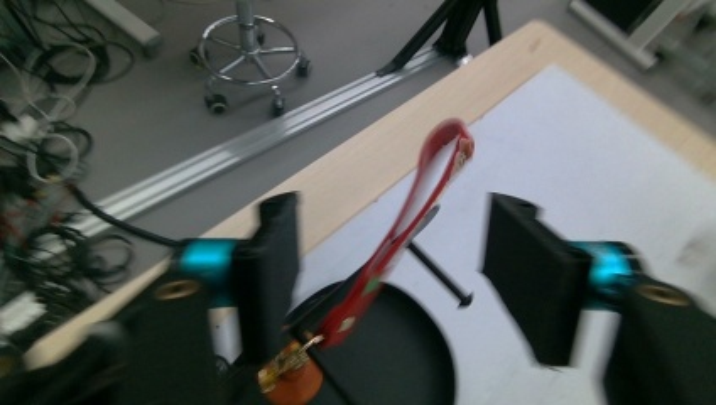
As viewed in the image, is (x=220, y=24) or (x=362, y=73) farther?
(x=362, y=73)

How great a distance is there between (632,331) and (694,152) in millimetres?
689

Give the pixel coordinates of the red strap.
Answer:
[406,228]

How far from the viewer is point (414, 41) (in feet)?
4.495

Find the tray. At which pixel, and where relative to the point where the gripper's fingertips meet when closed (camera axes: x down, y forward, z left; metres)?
[397, 355], offset (0.128, 0.212, -0.026)

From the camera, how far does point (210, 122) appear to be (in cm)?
118.3

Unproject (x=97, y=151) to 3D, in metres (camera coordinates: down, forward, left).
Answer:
(-0.152, 1.069, 0.768)

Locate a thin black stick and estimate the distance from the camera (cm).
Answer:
(434,272), 17.2 cm

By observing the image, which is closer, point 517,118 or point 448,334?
point 448,334

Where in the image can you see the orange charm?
(289, 380)

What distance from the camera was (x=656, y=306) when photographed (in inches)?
2.40

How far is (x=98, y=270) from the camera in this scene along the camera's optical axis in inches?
35.45

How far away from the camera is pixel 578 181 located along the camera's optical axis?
46.3cm

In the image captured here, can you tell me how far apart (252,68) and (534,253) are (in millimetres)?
1351

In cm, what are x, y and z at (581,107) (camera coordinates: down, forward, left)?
(-14.0, 53.2, -32.7)

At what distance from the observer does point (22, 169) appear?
0.975 metres

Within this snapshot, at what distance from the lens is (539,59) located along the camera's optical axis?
59.5 cm

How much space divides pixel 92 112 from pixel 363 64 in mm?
934

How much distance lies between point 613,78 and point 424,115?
36.7 centimetres

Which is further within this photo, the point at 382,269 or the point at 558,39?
the point at 558,39

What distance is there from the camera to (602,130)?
1.694 feet
